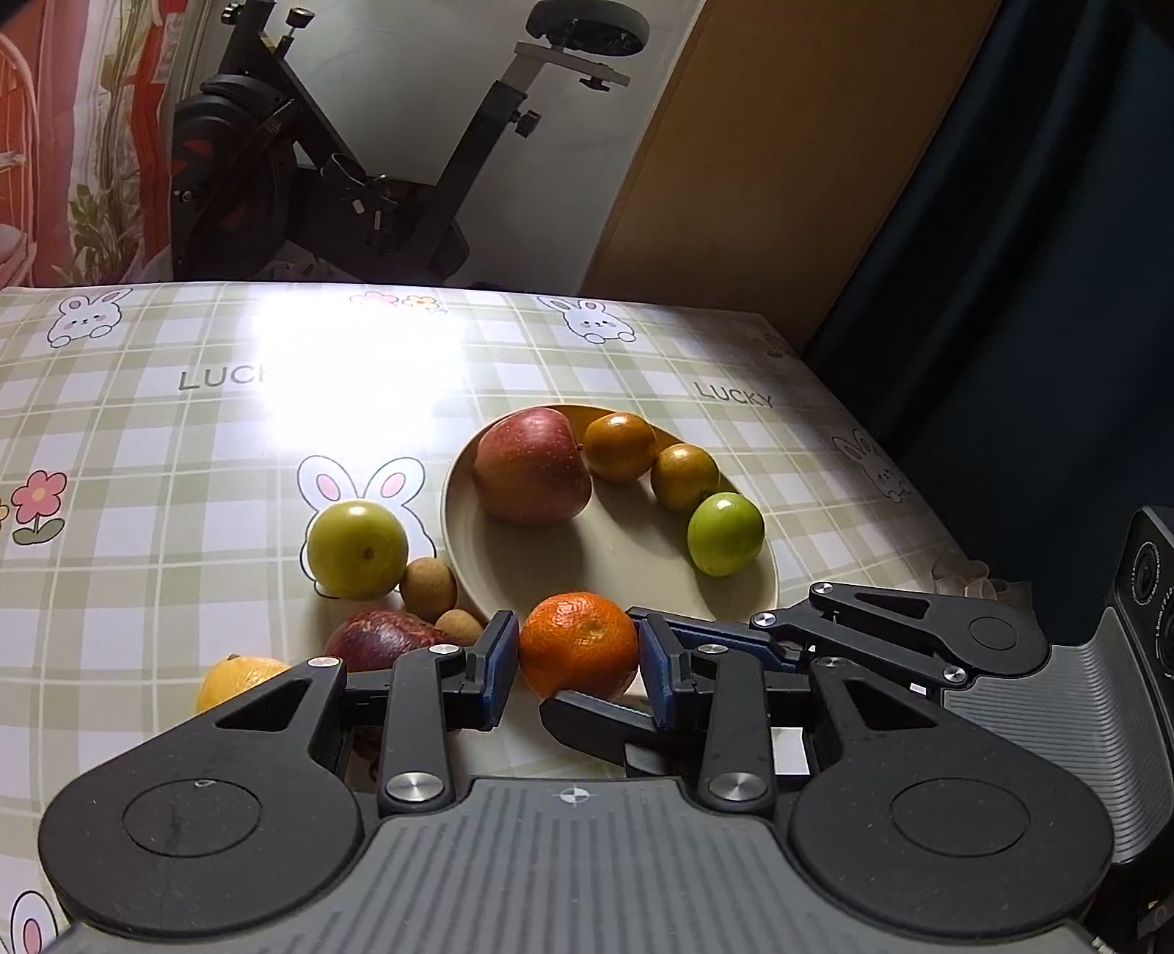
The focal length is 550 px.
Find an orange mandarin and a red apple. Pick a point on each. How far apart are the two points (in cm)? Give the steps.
Orange mandarin: pixel (580, 646), depth ~ 14.1 cm
Red apple: pixel (529, 467), depth ~ 26.8 cm
Offset across the image ~ 5.9 cm
Depth offset = 26.8 - 14.1 = 12.7 cm
Total distance = sqrt(offset across the image**2 + depth offset**2) = sqrt(5.9**2 + 12.7**2) = 14.0 cm
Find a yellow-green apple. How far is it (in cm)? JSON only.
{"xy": [356, 549], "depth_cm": 21.9}
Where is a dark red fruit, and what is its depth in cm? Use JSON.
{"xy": [382, 639], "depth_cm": 17.8}
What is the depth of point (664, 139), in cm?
53.5
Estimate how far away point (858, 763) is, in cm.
6.0
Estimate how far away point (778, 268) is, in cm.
63.4
